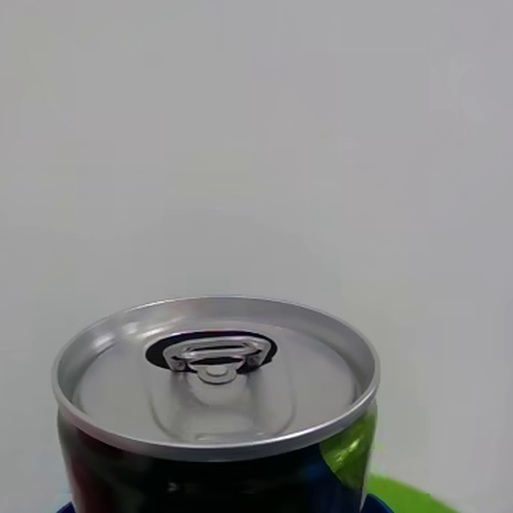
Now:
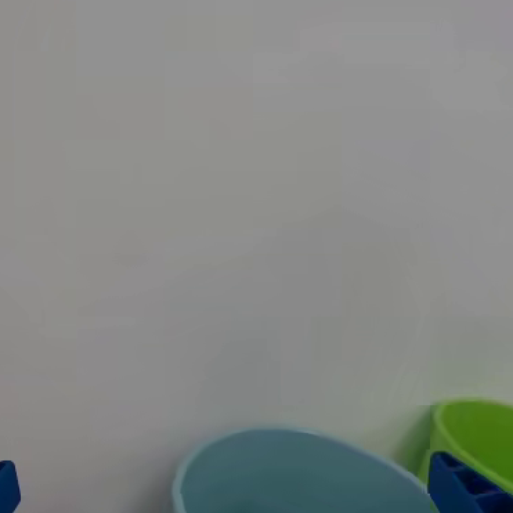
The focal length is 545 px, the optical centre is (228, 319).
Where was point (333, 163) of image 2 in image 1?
[192, 250]
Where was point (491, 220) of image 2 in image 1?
[346, 305]
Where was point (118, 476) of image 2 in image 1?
out of view
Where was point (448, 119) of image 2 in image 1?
[302, 213]
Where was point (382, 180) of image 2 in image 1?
[240, 266]
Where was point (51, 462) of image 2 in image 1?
out of view
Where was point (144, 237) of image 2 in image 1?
out of view
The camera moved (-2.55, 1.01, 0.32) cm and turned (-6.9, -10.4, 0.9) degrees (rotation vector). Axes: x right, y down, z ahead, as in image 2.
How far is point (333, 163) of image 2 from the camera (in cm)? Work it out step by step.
Same point in image 1: (192, 250)
Lens distortion: small
With the camera's turn undone = (192, 250) rotated by (6.9, 10.4, -0.9) degrees = (290, 181)
Shift in x = 290 - 333 = -43 px
Pixels from centre = 290 - 228 = 62 px
Depth = (focal length * move right - pixels from centre * move ahead) / shift = (545 * (-2.55) - 62 * 0.32) / (-43) = (-1389.75 - 19.84) / (-43) = -1409.59 / (-43) = 32.8 cm
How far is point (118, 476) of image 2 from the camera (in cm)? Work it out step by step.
Same point in image 1: out of view, so can't triangulate
Estimated depth ≈ 34.5 cm
